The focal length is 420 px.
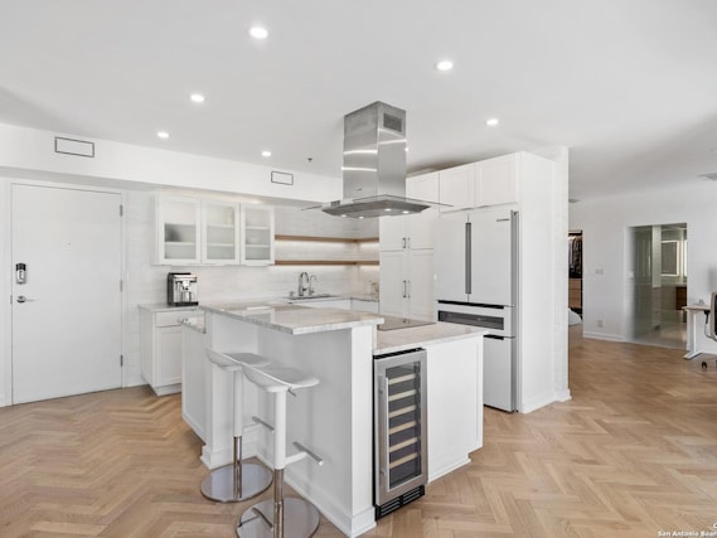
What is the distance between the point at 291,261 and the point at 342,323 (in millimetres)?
3833

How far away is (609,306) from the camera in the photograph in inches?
282

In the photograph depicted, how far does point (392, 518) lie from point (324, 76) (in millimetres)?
2586

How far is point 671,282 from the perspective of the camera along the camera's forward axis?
22.7 feet

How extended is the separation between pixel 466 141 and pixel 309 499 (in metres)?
3.26

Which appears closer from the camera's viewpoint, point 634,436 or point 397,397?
point 397,397

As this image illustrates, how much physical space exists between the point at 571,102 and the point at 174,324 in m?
4.08

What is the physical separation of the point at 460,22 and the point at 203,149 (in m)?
3.03

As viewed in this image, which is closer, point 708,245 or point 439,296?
point 439,296

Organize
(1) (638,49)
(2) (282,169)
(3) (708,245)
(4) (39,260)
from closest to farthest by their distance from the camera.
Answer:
(1) (638,49) < (4) (39,260) < (2) (282,169) < (3) (708,245)

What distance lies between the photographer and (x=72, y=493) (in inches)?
97.7

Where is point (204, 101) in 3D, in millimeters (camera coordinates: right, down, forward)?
(-1112, -1213, 3073)

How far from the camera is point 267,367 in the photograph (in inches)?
100

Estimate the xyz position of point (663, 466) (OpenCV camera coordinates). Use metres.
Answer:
(1.99, 1.29, 2.74)

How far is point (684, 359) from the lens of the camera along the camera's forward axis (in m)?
5.78

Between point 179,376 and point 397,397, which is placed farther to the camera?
point 179,376

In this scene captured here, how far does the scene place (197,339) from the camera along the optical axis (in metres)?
3.10

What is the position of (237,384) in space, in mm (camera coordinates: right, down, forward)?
(-704, 675, 2469)

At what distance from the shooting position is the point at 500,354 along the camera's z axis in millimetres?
3842

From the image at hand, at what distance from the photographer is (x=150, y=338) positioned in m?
4.27

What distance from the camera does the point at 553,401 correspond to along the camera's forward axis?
410cm

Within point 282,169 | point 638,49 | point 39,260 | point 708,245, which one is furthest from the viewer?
point 708,245

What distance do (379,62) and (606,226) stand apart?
249 inches
